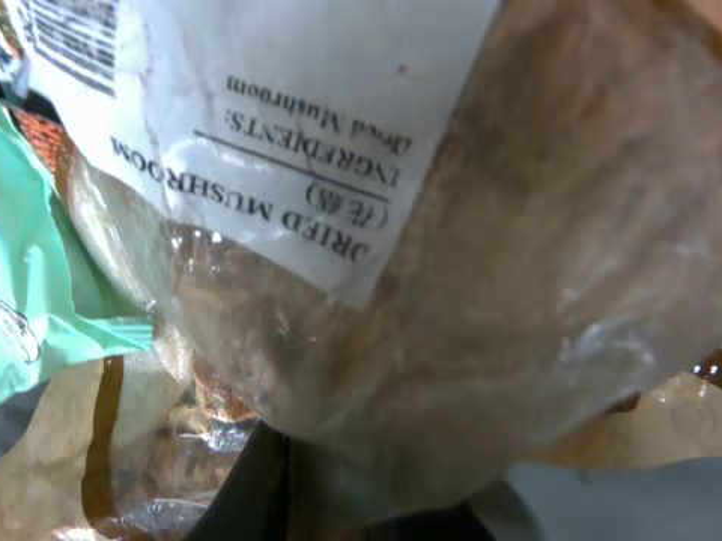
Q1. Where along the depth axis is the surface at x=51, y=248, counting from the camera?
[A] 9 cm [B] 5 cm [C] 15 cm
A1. [A] 9 cm

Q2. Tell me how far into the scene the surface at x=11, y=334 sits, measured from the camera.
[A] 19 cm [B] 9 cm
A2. [B] 9 cm

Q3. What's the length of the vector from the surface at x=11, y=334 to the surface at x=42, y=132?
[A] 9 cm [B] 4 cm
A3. [B] 4 cm

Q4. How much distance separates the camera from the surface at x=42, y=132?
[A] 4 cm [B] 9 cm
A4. [B] 9 cm

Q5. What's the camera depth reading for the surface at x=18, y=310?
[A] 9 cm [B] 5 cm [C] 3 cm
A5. [A] 9 cm

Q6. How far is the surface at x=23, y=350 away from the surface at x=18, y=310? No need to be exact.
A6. 1 cm.

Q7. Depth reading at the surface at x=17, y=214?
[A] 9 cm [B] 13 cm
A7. [A] 9 cm

